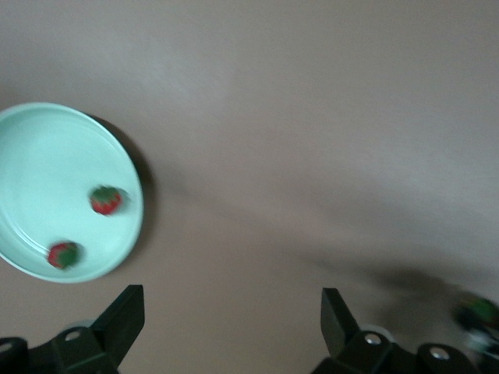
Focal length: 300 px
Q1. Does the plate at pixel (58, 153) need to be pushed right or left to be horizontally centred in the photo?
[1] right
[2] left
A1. [1] right

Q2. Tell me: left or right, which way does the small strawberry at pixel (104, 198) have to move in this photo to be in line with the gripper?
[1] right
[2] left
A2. [1] right

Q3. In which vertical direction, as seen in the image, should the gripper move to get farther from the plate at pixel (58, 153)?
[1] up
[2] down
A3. [2] down

